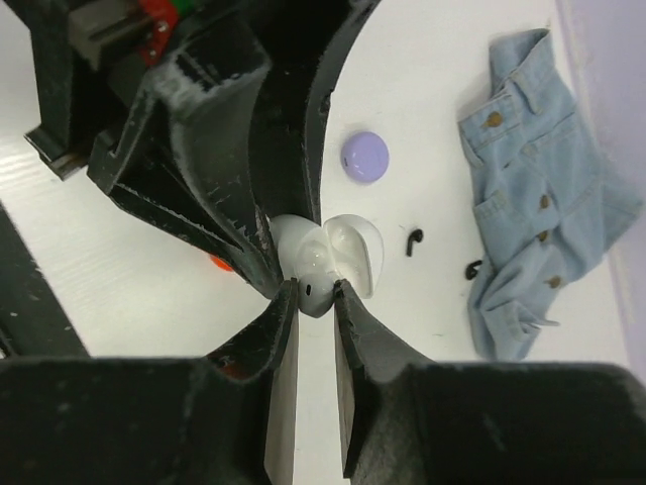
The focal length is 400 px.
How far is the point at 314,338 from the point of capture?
0.374 meters

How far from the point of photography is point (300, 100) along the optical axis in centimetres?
11.6

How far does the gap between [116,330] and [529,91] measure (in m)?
0.511

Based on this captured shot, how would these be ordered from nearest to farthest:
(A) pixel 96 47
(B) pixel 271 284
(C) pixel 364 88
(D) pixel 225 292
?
(A) pixel 96 47 → (B) pixel 271 284 → (D) pixel 225 292 → (C) pixel 364 88

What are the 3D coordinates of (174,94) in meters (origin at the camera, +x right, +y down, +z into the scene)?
(-0.025, -0.025, 0.065)

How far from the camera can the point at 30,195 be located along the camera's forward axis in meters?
0.263

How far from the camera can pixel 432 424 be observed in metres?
0.034

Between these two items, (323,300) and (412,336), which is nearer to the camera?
(323,300)

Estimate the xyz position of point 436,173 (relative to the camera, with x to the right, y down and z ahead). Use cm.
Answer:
(12.9, -8.0, 44.6)

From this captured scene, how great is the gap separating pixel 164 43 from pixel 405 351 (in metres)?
0.076

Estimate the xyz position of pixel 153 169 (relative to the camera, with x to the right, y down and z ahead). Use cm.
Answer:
(-5.7, -2.5, 13.3)

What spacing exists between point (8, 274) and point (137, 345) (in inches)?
3.81

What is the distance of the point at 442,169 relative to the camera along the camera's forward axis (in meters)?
0.452

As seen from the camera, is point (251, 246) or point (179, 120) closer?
point (179, 120)

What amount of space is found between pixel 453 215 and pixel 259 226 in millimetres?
376

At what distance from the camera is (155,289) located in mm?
304

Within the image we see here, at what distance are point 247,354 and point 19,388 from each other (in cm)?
4.9

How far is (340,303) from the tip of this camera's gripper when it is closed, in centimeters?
3.4

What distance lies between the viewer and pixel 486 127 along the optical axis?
443 millimetres

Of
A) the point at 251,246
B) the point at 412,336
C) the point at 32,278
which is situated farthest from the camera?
the point at 412,336

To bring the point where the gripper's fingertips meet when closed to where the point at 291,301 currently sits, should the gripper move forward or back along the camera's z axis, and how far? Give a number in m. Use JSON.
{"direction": "back", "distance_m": 0.032}

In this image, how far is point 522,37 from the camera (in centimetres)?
50.3

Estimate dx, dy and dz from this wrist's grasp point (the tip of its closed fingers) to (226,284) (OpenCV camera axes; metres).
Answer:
(-0.079, 0.017, 0.182)

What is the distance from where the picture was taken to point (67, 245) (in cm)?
27.4

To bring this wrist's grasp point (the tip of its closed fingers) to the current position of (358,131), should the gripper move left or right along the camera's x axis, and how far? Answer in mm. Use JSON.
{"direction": "right", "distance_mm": 38}

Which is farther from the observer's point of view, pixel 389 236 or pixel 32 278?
pixel 389 236

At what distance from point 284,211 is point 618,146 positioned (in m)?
0.624
